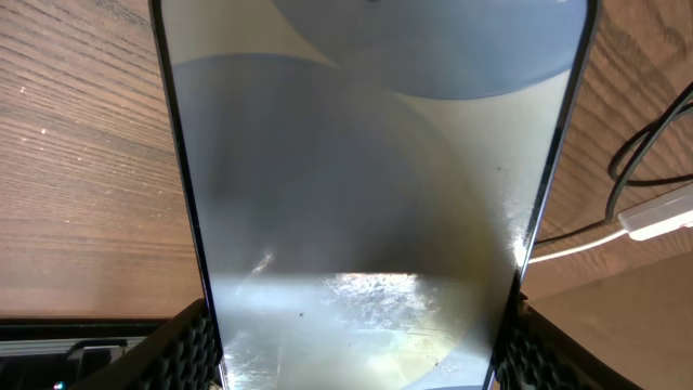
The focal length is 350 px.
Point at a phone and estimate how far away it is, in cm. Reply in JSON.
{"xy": [369, 112], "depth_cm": 6.5}
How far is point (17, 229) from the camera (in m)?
0.198
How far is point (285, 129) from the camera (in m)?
0.066
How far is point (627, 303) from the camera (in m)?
0.677
